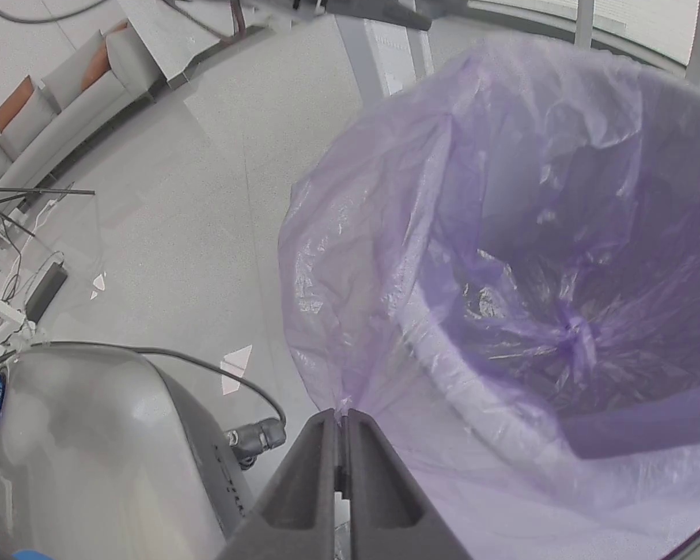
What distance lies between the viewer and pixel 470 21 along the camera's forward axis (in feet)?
2.520

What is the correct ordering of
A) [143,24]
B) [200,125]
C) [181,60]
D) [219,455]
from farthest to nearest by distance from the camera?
[181,60] > [143,24] > [200,125] > [219,455]

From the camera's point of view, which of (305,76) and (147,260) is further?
(305,76)

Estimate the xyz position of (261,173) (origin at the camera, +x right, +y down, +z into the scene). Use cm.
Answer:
(-19.2, -23.0, 60.2)

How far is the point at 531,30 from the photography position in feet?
1.980

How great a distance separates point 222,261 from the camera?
48.3 centimetres

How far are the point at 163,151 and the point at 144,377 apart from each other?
113.0cm

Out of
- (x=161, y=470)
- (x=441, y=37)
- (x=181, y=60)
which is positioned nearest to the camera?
(x=161, y=470)

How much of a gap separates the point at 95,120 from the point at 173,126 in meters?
1.166

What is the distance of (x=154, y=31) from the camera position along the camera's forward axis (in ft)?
4.620

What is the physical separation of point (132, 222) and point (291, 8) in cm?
82.3

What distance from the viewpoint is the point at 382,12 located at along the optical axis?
5.87 inches

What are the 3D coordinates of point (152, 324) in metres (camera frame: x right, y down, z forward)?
(-0.353, 0.083, 0.469)

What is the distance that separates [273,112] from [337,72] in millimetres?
244

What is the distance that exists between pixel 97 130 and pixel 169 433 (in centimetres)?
259.9

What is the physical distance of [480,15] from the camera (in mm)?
734

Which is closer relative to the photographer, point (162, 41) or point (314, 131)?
point (314, 131)

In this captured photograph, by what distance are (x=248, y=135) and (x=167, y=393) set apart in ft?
2.550

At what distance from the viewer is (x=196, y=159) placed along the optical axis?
77.1 centimetres

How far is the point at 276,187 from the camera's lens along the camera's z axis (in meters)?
0.554

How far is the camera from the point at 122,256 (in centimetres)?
63.2

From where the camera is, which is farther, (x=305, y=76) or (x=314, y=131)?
(x=305, y=76)

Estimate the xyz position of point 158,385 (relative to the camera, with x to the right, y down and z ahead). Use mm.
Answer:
(-99, 56, 135)
